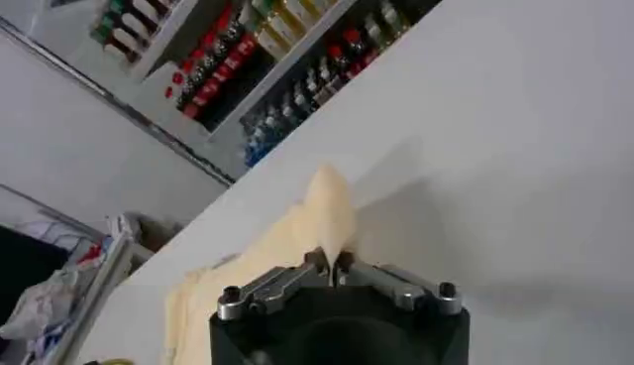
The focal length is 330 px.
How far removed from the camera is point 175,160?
7.411 ft

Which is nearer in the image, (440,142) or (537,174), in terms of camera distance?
(537,174)

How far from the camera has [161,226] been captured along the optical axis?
270.4cm

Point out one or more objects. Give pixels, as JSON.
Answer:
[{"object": "clothes", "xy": [319, 214]}]

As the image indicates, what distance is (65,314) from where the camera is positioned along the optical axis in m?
0.98

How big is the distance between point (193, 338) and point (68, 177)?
2654 millimetres

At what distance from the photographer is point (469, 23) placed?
0.31 m

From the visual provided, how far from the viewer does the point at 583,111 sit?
7.18 inches

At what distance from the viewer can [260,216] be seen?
415 millimetres

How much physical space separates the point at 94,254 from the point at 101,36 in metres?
0.82

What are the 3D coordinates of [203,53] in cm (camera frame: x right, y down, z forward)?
(-43.5, -50.2, 120.9)

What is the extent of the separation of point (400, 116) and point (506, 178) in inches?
5.35

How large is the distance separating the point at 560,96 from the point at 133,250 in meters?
1.40

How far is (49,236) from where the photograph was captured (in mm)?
2817

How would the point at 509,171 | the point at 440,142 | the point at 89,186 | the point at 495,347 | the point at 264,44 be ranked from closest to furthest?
the point at 495,347 < the point at 509,171 < the point at 440,142 < the point at 264,44 < the point at 89,186

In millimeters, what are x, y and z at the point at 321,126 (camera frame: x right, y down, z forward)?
(1, -81, 427)

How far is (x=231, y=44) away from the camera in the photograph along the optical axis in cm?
115.8

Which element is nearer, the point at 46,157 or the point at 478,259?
the point at 478,259
